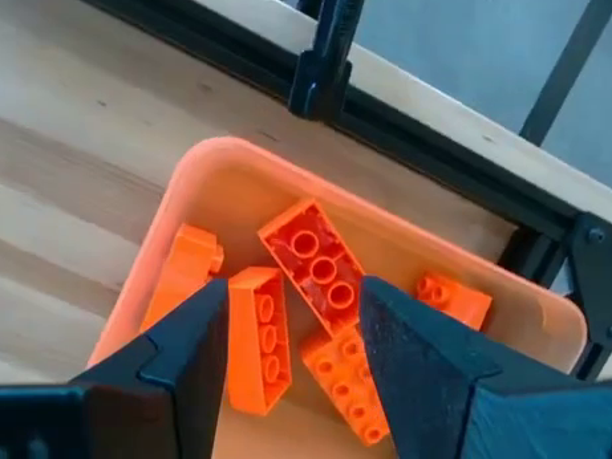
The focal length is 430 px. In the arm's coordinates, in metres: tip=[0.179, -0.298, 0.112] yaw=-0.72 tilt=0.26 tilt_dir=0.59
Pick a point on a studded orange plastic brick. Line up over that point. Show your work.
Studded orange plastic brick: pixel (300, 239)
Spot straight below the gripper: (267, 236)
Error right in the image ~ 0.016 m
Error up in the image ~ -0.002 m
Image right, in the arm's axes = (cos(yaw), sin(yaw)) = (cos(-0.72), sin(-0.72)) = (0.752, -0.659)
Image up, in the arm's axes = (-sin(yaw), cos(yaw)) = (0.659, 0.752)
Move = error right * image right + error up * image up = 0.016 * (0.752, -0.659) + (-0.002) * (0.659, 0.752) = (0.011, -0.012) m
New position = tip + move = (0.179, -0.298) + (0.011, -0.012) = (0.190, -0.310) m
Length of the move = sqrt(0.011**2 + (-0.012)**2) = 0.016 m
Lined up to begin with (within 0.02 m)? 0.016 < 0.02, so yes
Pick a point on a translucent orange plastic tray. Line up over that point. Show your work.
Translucent orange plastic tray: pixel (236, 186)
Spot straight below the gripper: (267, 236)
Error right in the image ~ -0.014 m
Error up in the image ~ 0.024 m
Image right, in the arm's axes = (cos(yaw), sin(yaw)) = (cos(-0.72), sin(-0.72)) = (0.752, -0.659)
Image up, in the arm's axes = (-sin(yaw), cos(yaw)) = (0.659, 0.752)
Move = error right * image right + error up * image up = -0.014 * (0.752, -0.659) + 0.024 * (0.659, 0.752) = (0.005, 0.027) m
New position = tip + move = (0.179, -0.298) + (0.005, 0.027) = (0.184, -0.271) m
Length of the move = sqrt(0.005**2 + 0.027**2) = 0.027 m
Lined up to begin with (within 0.02 m)? 0.027 >= 0.02, so no
